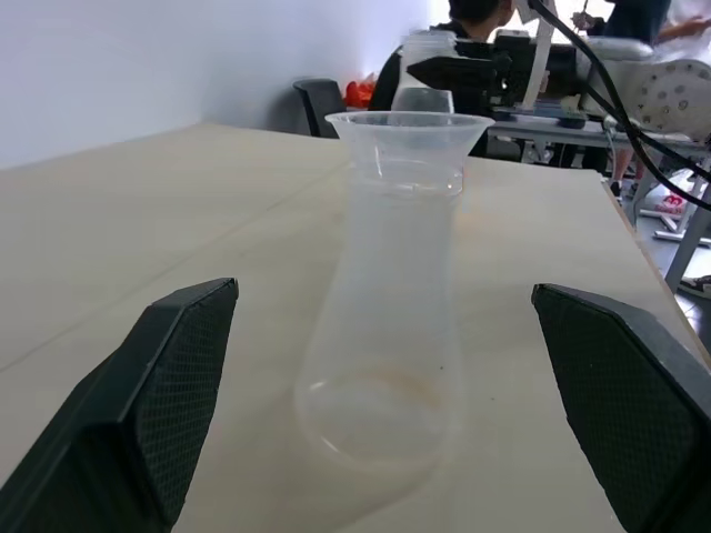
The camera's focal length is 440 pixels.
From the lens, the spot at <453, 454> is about 19.7 centimetres away.
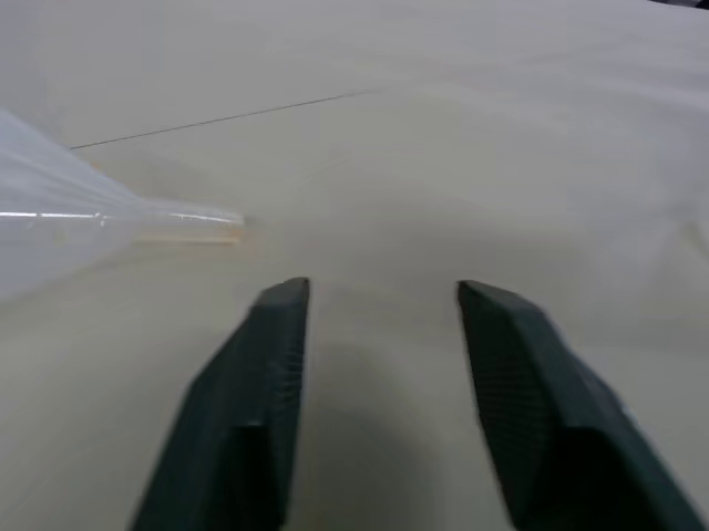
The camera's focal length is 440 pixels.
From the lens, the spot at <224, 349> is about 7.0 centimetres away.
